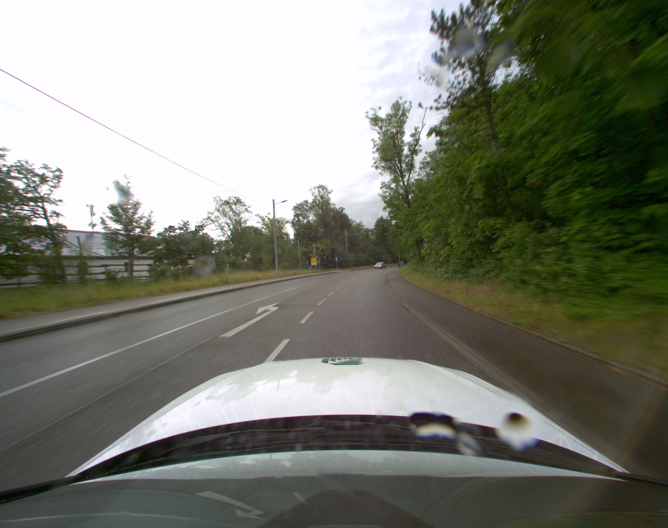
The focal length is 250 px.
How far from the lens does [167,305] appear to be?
945 cm

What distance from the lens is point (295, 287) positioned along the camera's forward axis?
54.5 ft

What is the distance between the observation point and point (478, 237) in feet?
30.8

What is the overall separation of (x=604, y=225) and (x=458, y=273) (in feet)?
20.4

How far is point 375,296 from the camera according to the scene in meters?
11.6

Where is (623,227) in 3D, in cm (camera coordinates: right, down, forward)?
(544, -67, 478)

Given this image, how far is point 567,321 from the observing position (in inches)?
153

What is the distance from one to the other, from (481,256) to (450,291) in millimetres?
1902

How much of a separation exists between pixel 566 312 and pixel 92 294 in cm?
1574

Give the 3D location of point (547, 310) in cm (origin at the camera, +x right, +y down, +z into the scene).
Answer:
(380, 86, 456)

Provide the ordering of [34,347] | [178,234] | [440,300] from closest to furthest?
[34,347]
[440,300]
[178,234]

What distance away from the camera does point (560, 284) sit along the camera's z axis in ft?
16.7

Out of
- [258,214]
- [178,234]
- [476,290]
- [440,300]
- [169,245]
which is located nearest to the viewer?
[476,290]

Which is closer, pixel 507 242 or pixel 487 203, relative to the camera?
pixel 507 242

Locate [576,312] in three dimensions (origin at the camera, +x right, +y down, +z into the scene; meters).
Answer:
(4.08, 0.84, 4.29)

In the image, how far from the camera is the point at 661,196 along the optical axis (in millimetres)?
4562

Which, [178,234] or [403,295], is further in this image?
[178,234]

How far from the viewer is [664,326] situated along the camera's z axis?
3135 mm

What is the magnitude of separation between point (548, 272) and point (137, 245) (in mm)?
23926

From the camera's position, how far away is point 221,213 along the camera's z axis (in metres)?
63.5

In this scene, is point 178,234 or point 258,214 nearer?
point 178,234

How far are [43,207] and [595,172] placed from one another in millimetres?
51196

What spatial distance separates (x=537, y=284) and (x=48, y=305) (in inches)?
594
